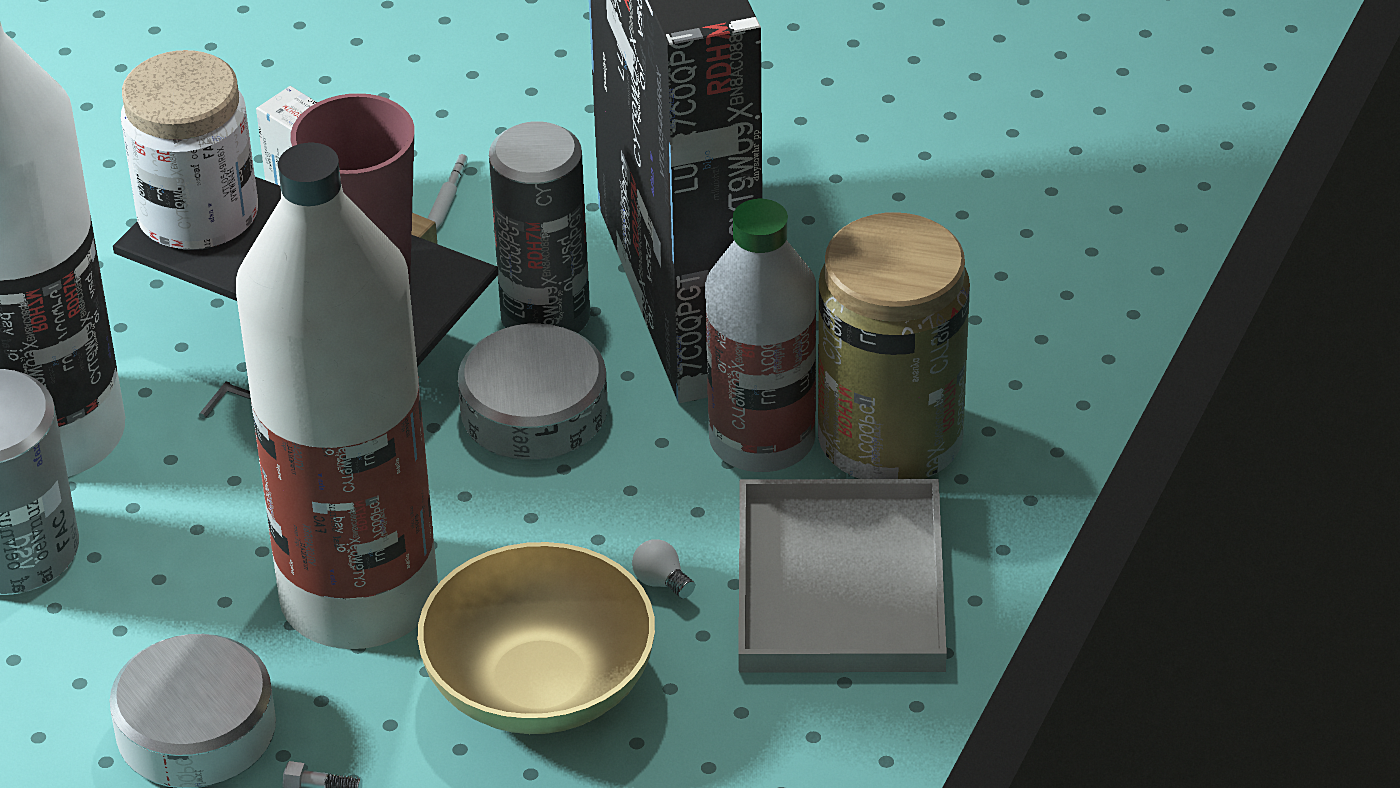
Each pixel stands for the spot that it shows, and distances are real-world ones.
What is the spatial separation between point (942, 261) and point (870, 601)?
0.624 feet

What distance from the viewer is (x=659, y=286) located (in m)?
2.177

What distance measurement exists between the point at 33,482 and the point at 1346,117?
0.843m

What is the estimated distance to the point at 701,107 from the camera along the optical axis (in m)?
2.046

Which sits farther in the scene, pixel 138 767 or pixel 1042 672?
pixel 138 767

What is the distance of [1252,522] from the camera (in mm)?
1531

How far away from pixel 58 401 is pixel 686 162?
1.242 ft

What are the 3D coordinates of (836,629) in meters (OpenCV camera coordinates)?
(0.074, 0.128, 2.064)

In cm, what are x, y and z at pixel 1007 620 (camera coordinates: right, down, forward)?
(16.8, 12.4, 207.0)

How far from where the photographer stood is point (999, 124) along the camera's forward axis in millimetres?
2370

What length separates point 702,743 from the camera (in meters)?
2.011

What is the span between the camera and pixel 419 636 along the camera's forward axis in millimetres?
2014

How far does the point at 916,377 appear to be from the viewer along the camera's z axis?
2082mm

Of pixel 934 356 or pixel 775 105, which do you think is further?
pixel 775 105

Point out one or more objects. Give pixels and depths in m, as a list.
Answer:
- plug (447, 192): 2.319 m
- bottle (761, 345): 2.086 m

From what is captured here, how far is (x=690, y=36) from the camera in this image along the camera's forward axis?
2.014 meters

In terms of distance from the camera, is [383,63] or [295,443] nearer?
[295,443]

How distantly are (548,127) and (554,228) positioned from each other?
5.8 centimetres
